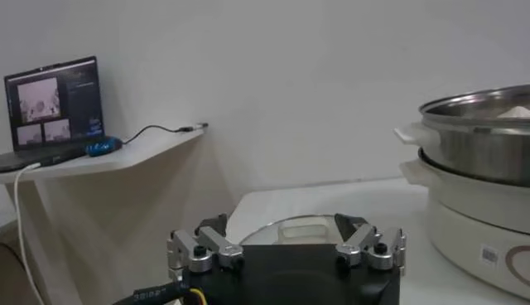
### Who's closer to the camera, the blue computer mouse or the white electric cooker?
The white electric cooker is the nearer one.

